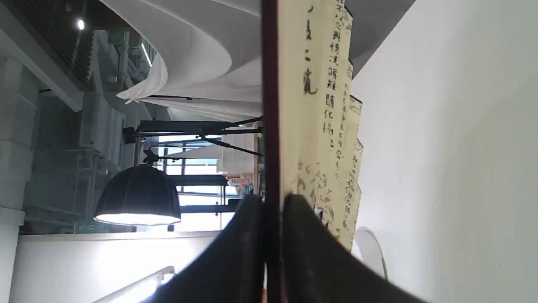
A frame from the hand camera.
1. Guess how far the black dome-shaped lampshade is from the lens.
Roughly 3.43 meters.
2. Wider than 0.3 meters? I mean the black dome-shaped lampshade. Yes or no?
Yes.
